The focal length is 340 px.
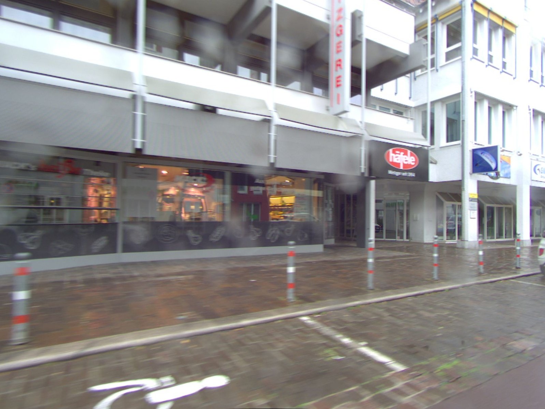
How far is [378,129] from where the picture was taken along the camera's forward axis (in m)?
9.95

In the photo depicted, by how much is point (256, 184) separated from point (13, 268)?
635cm

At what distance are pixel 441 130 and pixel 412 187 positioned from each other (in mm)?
3135

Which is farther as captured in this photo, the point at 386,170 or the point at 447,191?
the point at 447,191

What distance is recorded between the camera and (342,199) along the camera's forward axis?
21.5 metres

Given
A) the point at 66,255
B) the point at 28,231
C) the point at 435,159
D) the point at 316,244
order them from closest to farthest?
the point at 28,231, the point at 66,255, the point at 316,244, the point at 435,159

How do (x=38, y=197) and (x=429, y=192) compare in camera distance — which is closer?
(x=38, y=197)

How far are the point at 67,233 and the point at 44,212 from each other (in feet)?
7.25

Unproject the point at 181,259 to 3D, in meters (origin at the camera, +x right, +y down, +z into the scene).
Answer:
(-2.44, 1.42, 8.95)

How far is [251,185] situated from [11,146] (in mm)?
5961

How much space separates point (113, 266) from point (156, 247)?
1.22 metres

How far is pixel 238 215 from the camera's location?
34.1ft

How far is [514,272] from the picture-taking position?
855cm

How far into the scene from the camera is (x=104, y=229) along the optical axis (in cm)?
817

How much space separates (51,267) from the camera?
23.6ft

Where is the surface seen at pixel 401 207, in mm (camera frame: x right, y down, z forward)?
(6866, 138, 17918)

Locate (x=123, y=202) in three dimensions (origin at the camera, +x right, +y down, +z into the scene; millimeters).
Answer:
(-3815, -48, 8536)

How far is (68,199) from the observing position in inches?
371

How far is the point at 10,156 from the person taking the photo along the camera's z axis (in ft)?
27.8

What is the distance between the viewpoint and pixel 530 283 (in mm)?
7962

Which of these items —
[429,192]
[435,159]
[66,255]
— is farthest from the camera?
[429,192]

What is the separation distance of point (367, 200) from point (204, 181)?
6856 mm

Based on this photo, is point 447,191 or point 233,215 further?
point 447,191
